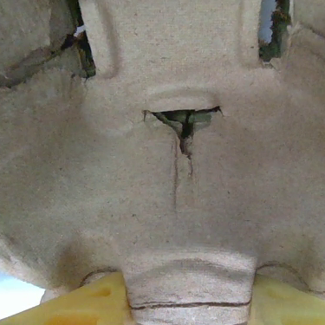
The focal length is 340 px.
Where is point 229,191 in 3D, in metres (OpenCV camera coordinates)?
(0.017, 0.007, 0.085)

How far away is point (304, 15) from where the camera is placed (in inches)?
3.05

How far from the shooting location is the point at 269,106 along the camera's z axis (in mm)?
90

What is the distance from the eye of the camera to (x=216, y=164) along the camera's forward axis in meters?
0.088

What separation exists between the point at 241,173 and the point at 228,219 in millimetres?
13

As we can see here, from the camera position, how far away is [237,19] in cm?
8.2

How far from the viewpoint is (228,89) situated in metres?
0.093

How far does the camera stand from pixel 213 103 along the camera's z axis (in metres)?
0.094

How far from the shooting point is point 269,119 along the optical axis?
8.9cm

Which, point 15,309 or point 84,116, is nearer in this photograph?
point 84,116

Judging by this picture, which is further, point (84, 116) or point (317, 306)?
point (84, 116)

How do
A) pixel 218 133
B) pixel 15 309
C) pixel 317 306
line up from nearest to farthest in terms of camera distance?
pixel 317 306
pixel 218 133
pixel 15 309

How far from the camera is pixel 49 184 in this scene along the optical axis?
0.282 ft

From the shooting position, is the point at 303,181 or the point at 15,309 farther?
the point at 15,309

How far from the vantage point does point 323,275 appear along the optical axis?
79 mm

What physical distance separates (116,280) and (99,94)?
5.0 cm

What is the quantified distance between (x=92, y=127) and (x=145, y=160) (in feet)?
0.060

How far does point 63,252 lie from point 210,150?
46 millimetres

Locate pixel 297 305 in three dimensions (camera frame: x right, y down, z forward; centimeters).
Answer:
(2.9, 3.1, 7.1)

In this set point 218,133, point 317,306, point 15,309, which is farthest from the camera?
point 15,309

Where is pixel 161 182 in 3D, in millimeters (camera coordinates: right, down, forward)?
(0, 5, 86)

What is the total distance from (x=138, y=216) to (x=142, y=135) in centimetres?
2.4

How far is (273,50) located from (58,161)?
63 millimetres
